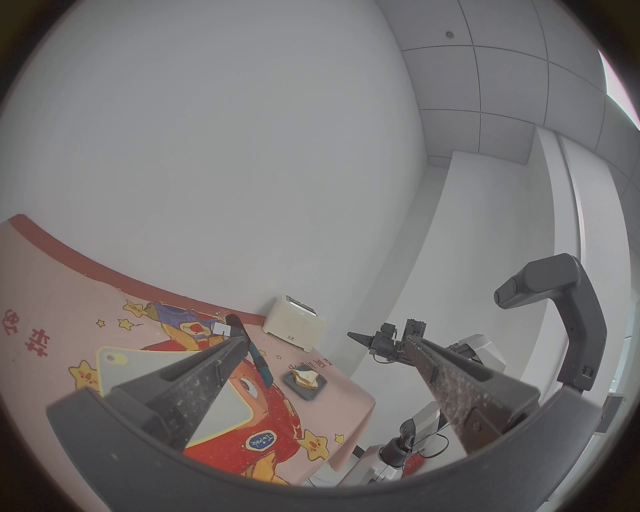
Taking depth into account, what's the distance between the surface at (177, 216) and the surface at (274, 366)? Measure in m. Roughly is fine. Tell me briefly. Around 0.54m, point to point.
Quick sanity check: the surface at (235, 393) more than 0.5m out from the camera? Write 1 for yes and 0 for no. 0
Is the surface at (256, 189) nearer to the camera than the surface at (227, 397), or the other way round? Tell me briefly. The surface at (227, 397) is closer to the camera.
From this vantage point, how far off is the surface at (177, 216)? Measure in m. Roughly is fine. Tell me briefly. It's 0.42m away.
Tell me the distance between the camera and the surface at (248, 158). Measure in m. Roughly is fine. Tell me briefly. That's 0.50m.
